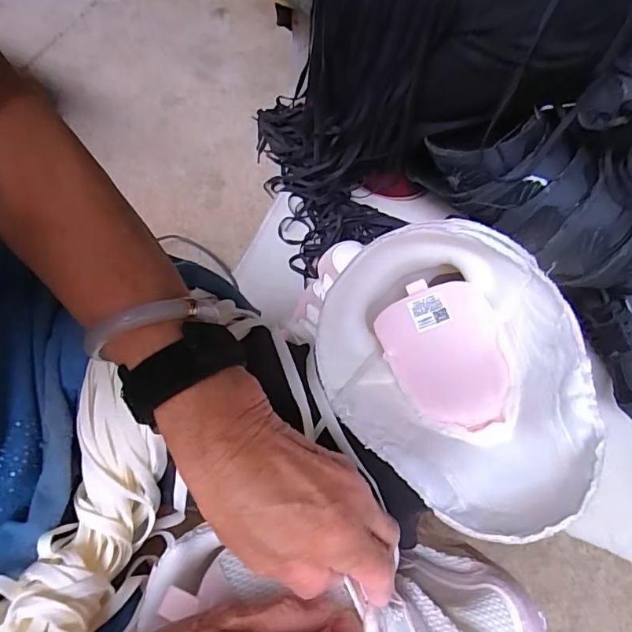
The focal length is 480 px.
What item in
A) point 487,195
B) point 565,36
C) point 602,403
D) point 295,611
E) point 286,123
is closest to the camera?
point 295,611

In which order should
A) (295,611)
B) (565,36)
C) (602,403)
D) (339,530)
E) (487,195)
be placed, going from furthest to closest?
(602,403)
(487,195)
(565,36)
(295,611)
(339,530)

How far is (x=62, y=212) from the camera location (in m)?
0.22

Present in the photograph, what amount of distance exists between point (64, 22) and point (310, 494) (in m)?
1.20

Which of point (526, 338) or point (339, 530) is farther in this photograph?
point (526, 338)

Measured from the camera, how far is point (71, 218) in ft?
0.73

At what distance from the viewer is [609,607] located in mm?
605

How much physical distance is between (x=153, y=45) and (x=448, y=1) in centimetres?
70.5

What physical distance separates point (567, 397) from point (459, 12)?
1.423 ft

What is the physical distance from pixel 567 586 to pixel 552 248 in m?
0.43

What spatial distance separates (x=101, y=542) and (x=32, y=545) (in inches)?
1.57

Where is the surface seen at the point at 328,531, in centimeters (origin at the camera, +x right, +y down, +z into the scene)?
(0.6, 9.7, 21.5)

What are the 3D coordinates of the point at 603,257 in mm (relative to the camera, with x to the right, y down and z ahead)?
(322, -66, 529)

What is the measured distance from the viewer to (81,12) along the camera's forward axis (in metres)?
1.03

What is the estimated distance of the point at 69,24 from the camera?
1.01m

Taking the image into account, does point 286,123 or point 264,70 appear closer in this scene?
point 286,123

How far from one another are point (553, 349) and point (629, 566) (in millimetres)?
524

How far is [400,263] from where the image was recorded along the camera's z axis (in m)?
0.35

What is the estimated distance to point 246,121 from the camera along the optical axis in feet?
2.75

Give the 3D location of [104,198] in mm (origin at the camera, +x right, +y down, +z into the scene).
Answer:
(-106, -59, 239)

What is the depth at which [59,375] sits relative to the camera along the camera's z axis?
31.5 centimetres

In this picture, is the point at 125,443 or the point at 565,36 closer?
the point at 125,443

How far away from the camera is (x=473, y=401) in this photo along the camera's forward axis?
12.06 inches
